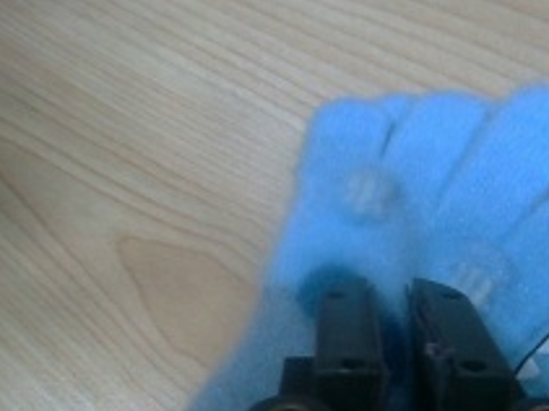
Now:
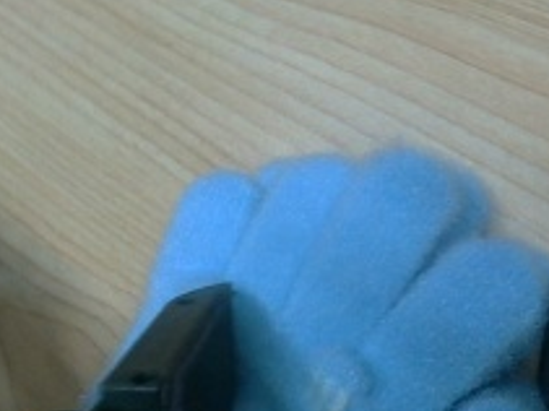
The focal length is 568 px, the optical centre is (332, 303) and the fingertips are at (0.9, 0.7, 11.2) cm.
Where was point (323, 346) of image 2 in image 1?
[472, 241]
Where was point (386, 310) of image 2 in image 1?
[527, 214]
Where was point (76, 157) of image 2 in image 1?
[176, 104]
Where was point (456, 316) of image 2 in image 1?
out of view
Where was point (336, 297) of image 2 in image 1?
[485, 200]
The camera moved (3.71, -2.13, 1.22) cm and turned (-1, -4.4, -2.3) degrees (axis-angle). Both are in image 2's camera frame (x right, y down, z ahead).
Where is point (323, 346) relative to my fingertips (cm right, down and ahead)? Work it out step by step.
Match in image 1: (472, 241)
Lens distortion: small
With the camera's turn undone = (472, 241) rotated by (1, 4.4, 2.3) degrees = (522, 236)
Parallax in x = 522 - 323 = 199 px
Pixels from centre = 522 - 332 = 190 px
Depth = (focal length * move right - pixels from centre * move ahead) / parallax = (568 * 3.71 - 190 * 1.22) / 199 = (2107.28 - 231.8) / 199 = 1875.48 / 199 = 9.4 cm
Right of the camera = (x - centre x) * depth / focal length = (323 - 332) * 9.4 / 568 = -0.1 cm
Down from the camera = (y - centre y) * depth / focal length = (346 - 303) * 9.4 / 568 = 0.7 cm
From the fingertips = (right, down, depth) - fingertips = (-0.1, 0.7, 9.4) - (0.9, 0.7, 11.2) = (-1.0, 0.0, -1.8) cm
Between the fingers? yes
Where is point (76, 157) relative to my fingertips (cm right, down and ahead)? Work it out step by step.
Match in image 1: (176, 104)
Lens distortion: small
With the camera's turn undone = (176, 104) rotated by (1, 4.4, 2.3) degrees = (229, 91)
Parallax in x = 229 - 76 = 153 px
Pixels from centre = 229 - 332 = -103 px
Depth = (focal length * move right - pixels from centre * move ahead) / parallax = (568 * 3.71 - (-103) * 1.22) / 153 = (2107.28 - (-125.66)) / 153 = 2232.94 / 153 = 14.6 cm
Right of the camera = (x - centre x) * depth / focal length = (76 - 332) * 14.6 / 568 = -6.6 cm
Down from the camera = (y - centre y) * depth / focal length = (157 - 303) * 14.6 / 568 = -3.8 cm
From the fingertips = (right, down, depth) - fingertips = (-6.6, -3.8, 14.6) - (0.9, 0.7, 11.2) = (-7.5, -4.5, 3.4) cm
Between the fingers? no
